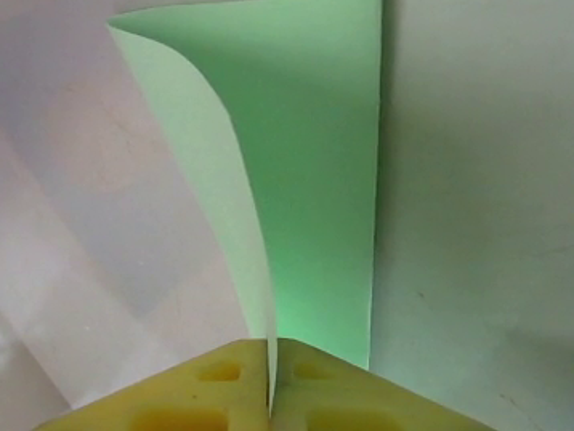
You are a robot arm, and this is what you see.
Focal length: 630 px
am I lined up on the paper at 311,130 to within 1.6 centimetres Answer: No
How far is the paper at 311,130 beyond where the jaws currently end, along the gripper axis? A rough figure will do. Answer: ~2 centimetres
